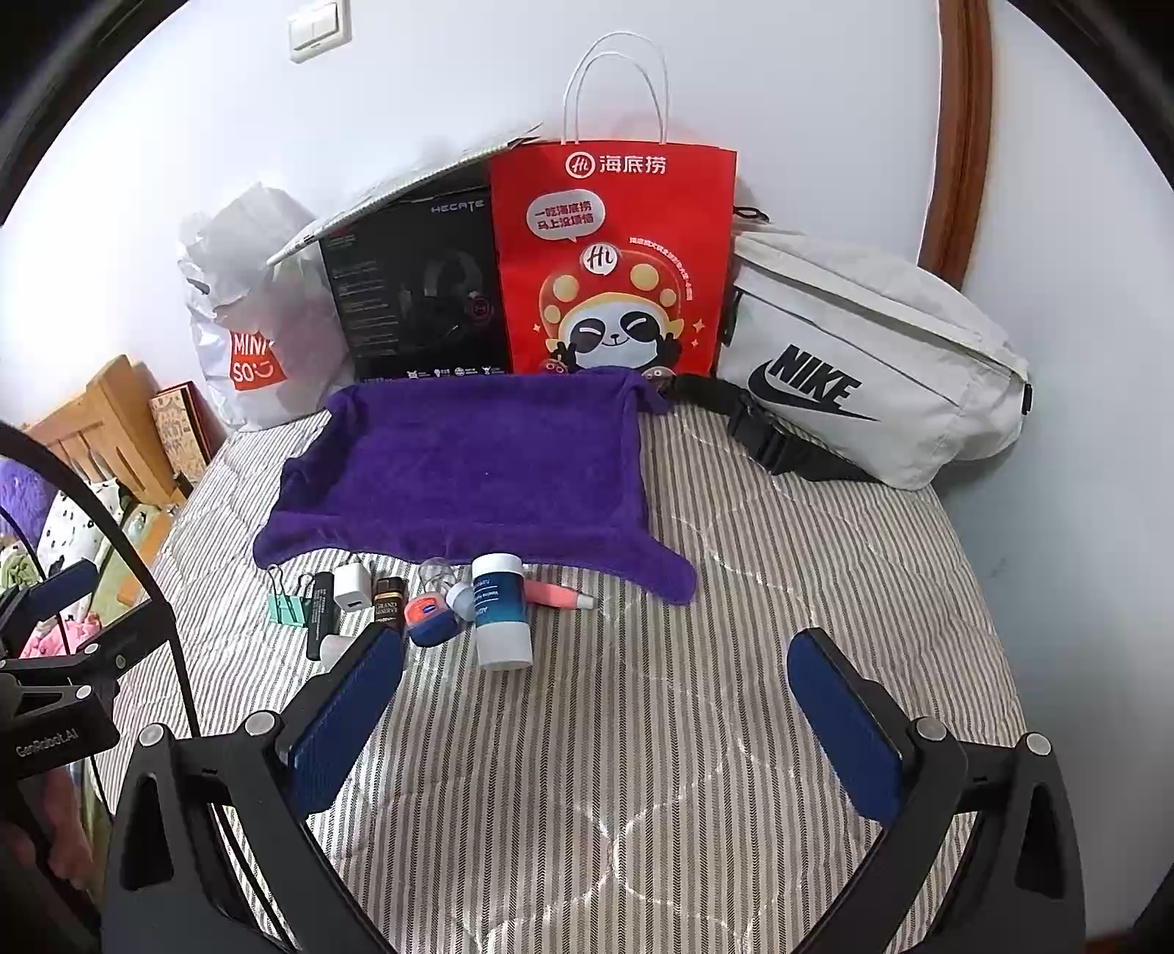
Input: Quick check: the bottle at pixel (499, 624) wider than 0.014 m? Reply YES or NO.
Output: YES.
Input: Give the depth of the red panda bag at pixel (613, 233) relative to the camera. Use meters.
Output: Approximately 0.38 m.
